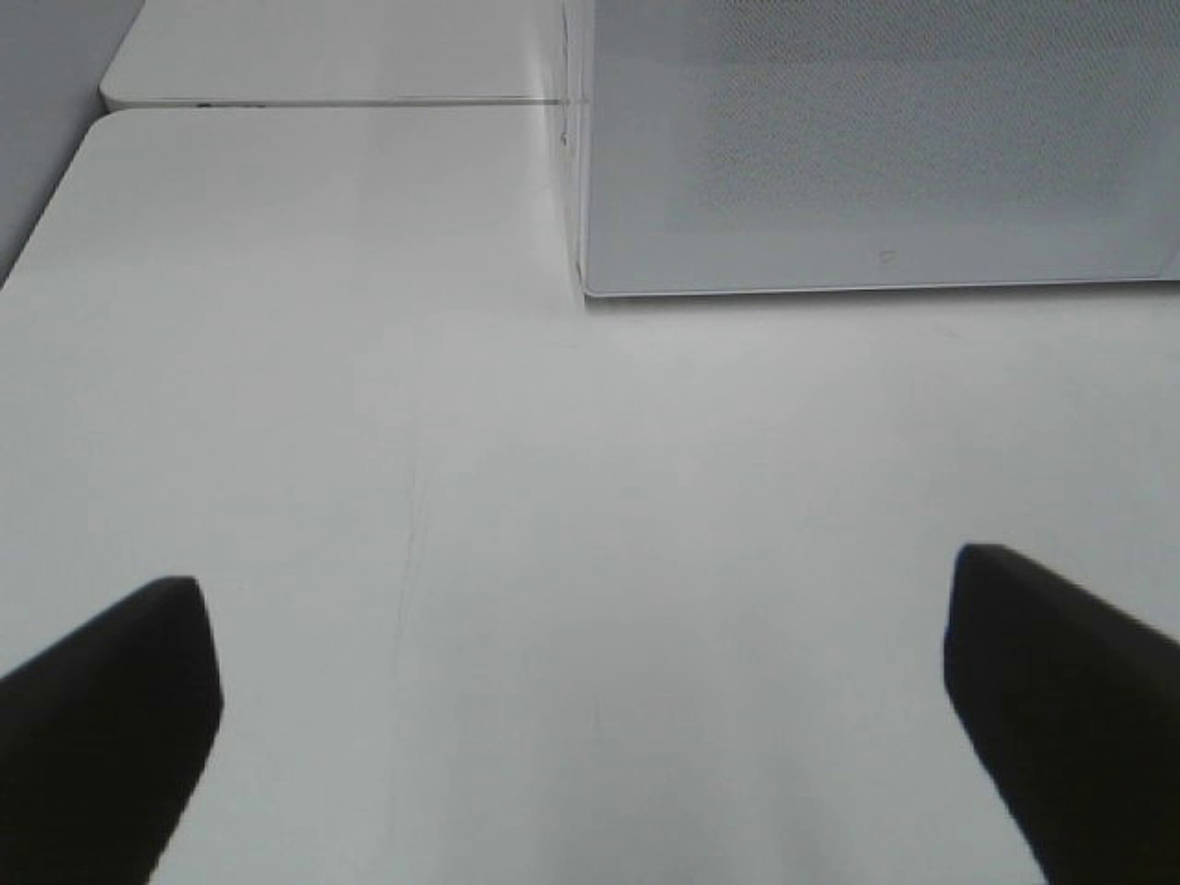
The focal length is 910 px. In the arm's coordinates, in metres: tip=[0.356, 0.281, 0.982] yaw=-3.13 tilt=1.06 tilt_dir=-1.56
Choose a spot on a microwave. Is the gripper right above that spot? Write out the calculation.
Microwave: at (764, 146)
Going straight down, the gripper lands: below the picture
Error right in the picture ≈ 0.096 m
Error up in the picture ≈ 0.348 m
Picture right, in the arm's axes = (cos(yaw), sin(yaw)) = (cos(-3.13), sin(-3.13)) = (-1.000, -0.012)
Picture up, in the arm's axes = (-sin(yaw), cos(yaw)) = (0.012, -1.000)
Move = error right × picture right + error up × picture up = 0.096 × (-1.000, -0.012) + 0.348 × (0.012, -1.000) = (-0.092, -0.349) m
New position = tip + move = (0.356, 0.281) + (-0.092, -0.349) = (0.264, -0.068) m
Length of the move = √((-0.092)² + (-0.349)²) = 0.361 m
Lined up (within 0.02 m)? 0.361 ≥ 0.02, so no
